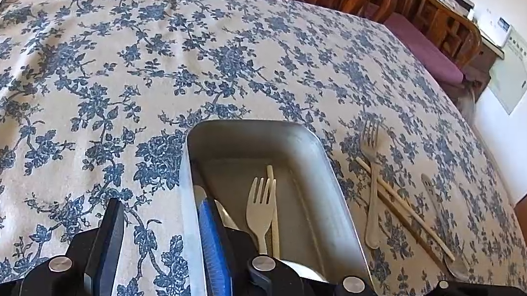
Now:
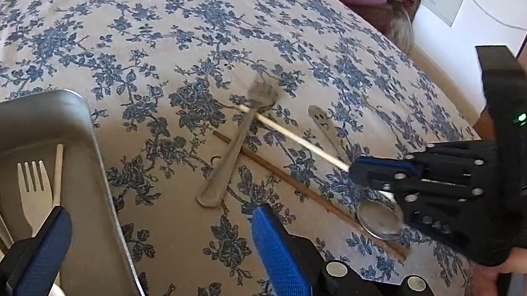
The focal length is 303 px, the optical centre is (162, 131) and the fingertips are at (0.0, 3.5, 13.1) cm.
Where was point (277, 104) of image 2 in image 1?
[404, 167]
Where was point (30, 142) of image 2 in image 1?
[241, 157]
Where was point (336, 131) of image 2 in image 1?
[436, 197]
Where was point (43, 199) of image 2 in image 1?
[266, 211]
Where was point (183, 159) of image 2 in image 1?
[353, 197]
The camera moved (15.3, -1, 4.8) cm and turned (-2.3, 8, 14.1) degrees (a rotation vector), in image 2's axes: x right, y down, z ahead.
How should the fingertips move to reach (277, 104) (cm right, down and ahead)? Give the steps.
In image 1: (404, 167)
Lens distortion: too large to triangulate
Estimated depth ≈ 29.3 cm
Right of the camera ≈ 11.7 cm
Down from the camera ≈ -2.8 cm
Offset = (right, down, depth) - fingertips = (11.7, -2.8, 29.3) - (0.0, 3.5, 13.1) = (11.7, -6.3, 16.2) cm
Would closing now pinch that exact spot? no
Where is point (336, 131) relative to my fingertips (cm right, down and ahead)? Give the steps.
In image 1: (436, 197)
Lens distortion: too large to triangulate
Estimated depth ≈ 27.1 cm
Right of the camera ≈ 17.6 cm
Down from the camera ≈ 0.0 cm
Offset = (right, down, depth) - fingertips = (17.6, 0.0, 27.1) - (0.0, 3.5, 13.1) = (17.6, -3.5, 14.0) cm
Would closing now pinch that exact spot? no
